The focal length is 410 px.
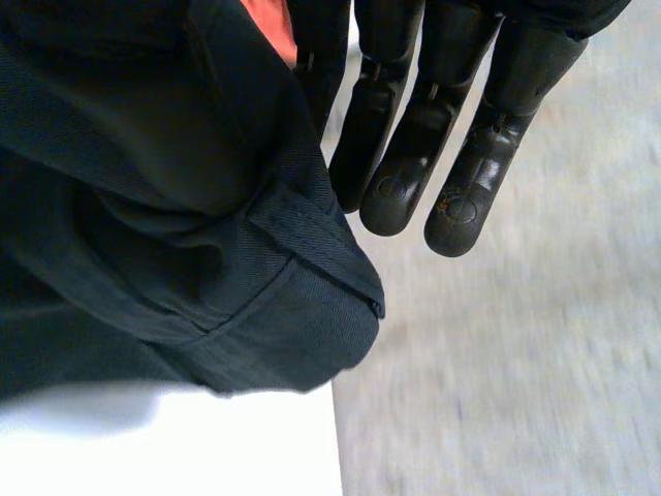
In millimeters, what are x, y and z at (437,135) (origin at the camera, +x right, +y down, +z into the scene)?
(36, -35, 132)

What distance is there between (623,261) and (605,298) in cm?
5.2

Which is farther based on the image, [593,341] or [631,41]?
[631,41]

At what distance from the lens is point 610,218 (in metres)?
0.522

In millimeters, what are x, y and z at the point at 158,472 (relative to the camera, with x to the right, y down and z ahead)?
(-110, 149, 263)

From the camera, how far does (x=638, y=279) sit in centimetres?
48.3

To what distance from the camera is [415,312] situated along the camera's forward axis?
578mm

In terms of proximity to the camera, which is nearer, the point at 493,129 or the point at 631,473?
the point at 493,129

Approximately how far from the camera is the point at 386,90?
13.7 cm

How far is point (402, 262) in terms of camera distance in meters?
0.616

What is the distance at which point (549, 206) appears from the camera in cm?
56.1

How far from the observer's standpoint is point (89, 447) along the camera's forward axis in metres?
0.226

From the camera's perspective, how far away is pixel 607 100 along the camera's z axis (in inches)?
23.12

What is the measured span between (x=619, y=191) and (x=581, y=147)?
0.278ft

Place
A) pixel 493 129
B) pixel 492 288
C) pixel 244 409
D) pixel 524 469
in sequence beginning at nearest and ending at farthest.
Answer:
pixel 493 129
pixel 244 409
pixel 524 469
pixel 492 288

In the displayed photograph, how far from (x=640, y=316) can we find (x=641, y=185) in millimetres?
176

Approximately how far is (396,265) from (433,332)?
11.6cm

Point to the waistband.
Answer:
(297, 324)
